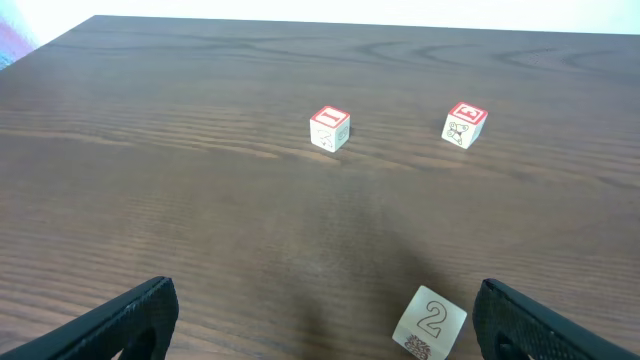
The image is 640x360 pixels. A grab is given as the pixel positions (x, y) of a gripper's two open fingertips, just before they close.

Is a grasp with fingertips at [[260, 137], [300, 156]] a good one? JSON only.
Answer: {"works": false, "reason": "misses"}

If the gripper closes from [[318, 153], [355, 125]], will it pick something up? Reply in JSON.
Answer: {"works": true}

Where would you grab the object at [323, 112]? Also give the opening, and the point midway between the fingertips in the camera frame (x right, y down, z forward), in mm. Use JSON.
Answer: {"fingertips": [[306, 124], [354, 148]], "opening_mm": 63, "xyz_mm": [7, -46, 337]}

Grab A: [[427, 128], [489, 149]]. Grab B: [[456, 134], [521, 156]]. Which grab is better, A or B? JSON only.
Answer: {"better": "A", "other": "finger_hits_object"}

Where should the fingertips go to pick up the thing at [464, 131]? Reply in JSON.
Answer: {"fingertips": [[439, 121], [486, 143]]}

